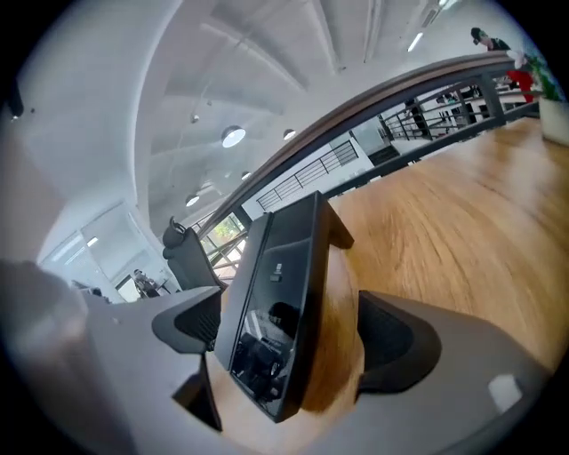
Seen from the camera, point <224, 287> lies at a depth of 84 cm.
The camera is separated from point <350, 139> by 488 cm.
The distance between the camera and point <342, 205> comes out to 38 cm.
Looking through the camera, point <362, 133> is about 466 cm away.
Point <342, 205> lies at a distance from point <362, 133> of about 664 cm.
Point <265, 192> sits 740 cm from the camera.
